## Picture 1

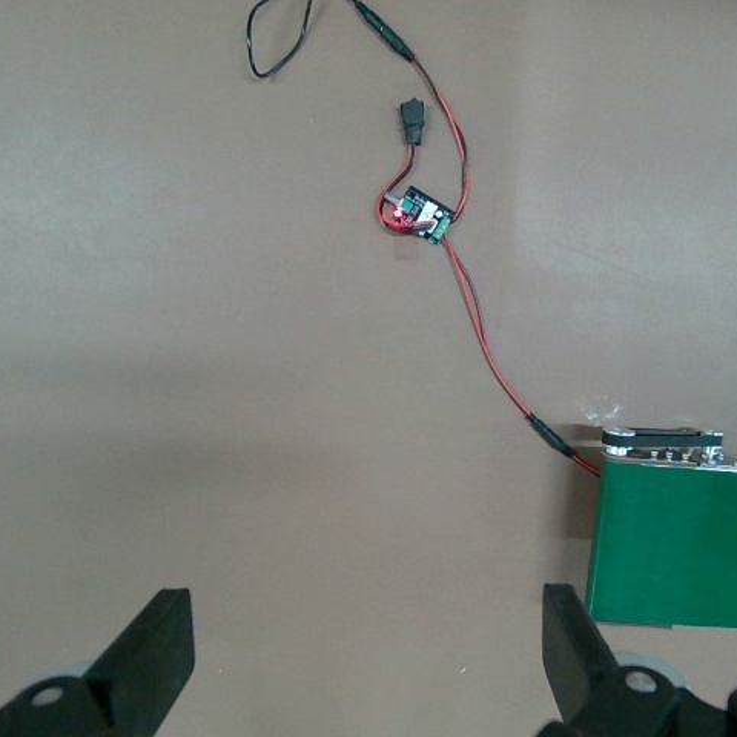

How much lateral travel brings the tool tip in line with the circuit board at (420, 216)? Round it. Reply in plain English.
Measured left/right from the fingertips, the circuit board at (420, 216) sits 2 centimetres right.
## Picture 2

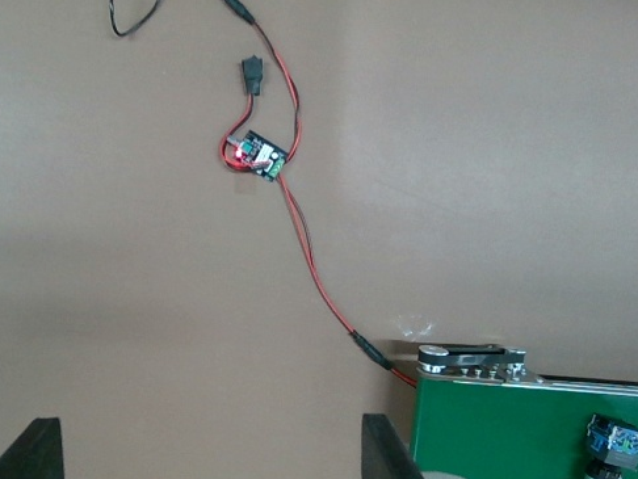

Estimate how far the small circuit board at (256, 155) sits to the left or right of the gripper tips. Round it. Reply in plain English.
The arm's lateral step to align the jaws with the small circuit board at (256, 155) is 2 centimetres right.
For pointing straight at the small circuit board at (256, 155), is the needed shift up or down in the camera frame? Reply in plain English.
The gripper, to aim squarely at the small circuit board at (256, 155), must move in the image up.
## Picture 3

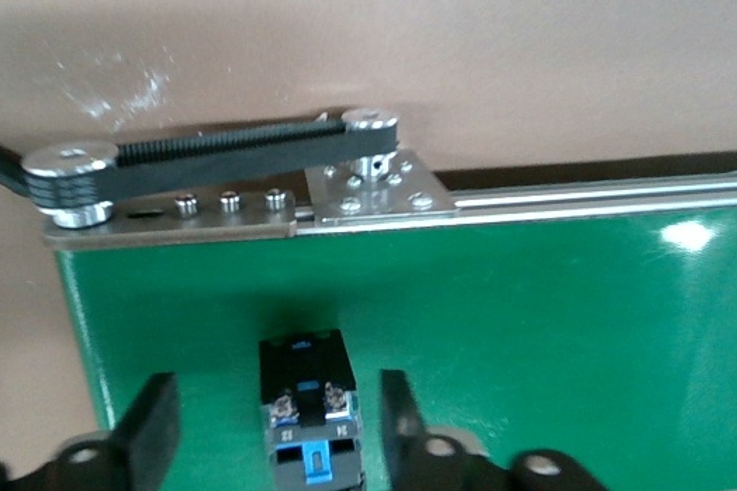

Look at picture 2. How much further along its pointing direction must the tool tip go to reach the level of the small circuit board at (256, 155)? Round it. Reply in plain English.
Depth-wise, along the approach, the small circuit board at (256, 155) lies in front of the fingers by 38 centimetres.
